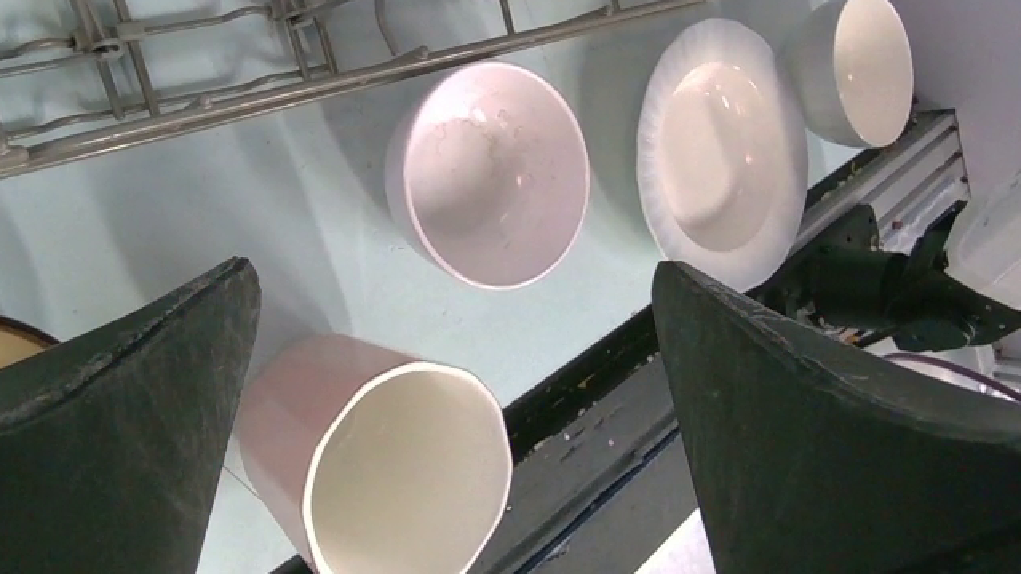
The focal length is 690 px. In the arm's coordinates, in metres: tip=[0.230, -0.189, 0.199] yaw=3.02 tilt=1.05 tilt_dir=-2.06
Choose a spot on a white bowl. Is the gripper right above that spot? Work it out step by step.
White bowl: at (486, 159)
Where the gripper would land: (226, 253)
Offset right in the picture ≈ 0.138 m
Offset up in the picture ≈ 0.050 m
Picture right, in the arm's axes = (cos(yaw), sin(yaw)) = (cos(3.02), sin(3.02)) = (-0.993, 0.121)
Picture up, in the arm's axes = (-sin(yaw), cos(yaw)) = (-0.121, -0.993)
Move = offset right · picture right + offset up · picture up = 0.138 · (-0.993, 0.121) + 0.050 · (-0.121, -0.993) = (-0.143, -0.033) m
Goal = tip + move = (0.230, -0.189) + (-0.143, -0.033) = (0.087, -0.222) m
Length of the move = √((-0.143)² + (-0.033)²) = 0.147 m
Lined up (within 0.02 m)? 0.147 ≥ 0.02, so no
